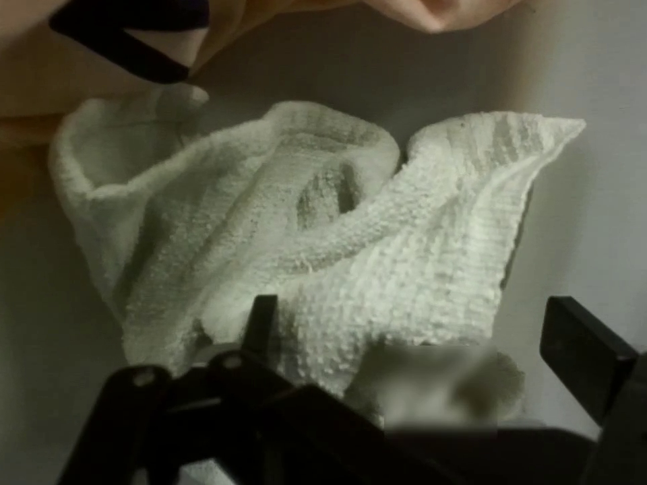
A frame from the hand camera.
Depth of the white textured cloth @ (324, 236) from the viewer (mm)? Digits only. 165
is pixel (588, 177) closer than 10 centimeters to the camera no
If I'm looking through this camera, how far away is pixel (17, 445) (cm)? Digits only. 23.0
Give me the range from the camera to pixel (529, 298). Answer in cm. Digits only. 23.3
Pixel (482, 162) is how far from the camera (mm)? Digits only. 181
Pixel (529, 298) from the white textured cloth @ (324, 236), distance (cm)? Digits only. 12.1
